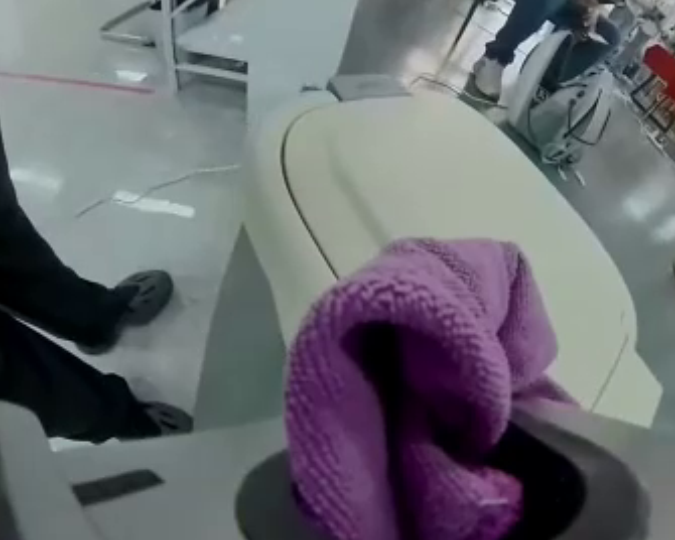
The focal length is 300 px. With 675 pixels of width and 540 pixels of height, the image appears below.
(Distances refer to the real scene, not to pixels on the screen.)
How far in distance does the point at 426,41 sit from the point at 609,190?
1.24 meters

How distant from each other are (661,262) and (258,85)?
1712 mm

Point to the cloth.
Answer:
(410, 414)

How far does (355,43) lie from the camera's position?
3.879ft

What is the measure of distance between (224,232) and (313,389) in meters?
0.93

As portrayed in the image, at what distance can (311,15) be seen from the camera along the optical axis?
2.227 feet

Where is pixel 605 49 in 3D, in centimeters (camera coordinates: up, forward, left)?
(100.3, 77.8, -109.0)

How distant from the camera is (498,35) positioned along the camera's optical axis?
3.120 ft

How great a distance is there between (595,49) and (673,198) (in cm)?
132.9

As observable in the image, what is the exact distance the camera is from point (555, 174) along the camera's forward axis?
93.7 centimetres

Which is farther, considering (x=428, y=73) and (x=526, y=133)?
(x=428, y=73)

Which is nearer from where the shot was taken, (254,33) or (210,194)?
(254,33)

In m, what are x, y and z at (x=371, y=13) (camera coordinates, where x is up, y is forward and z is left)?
(1.430, 1.409, -0.079)

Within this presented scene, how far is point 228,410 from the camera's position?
39.7 cm

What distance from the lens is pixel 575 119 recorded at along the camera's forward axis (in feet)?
2.50

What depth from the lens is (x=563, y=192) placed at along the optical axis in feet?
2.91

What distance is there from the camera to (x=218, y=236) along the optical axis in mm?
925

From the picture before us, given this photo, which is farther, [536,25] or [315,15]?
[536,25]
